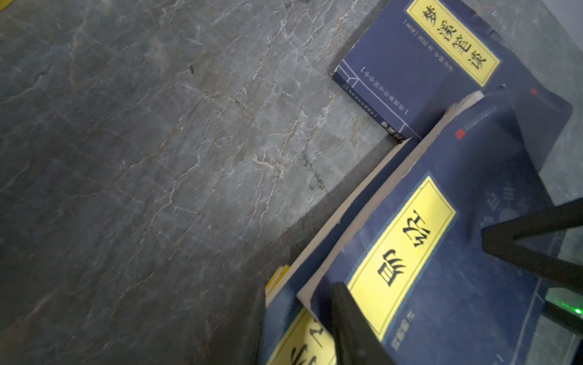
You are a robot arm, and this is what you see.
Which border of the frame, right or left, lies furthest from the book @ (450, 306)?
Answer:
Left.
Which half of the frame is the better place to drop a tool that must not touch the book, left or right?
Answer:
Left.
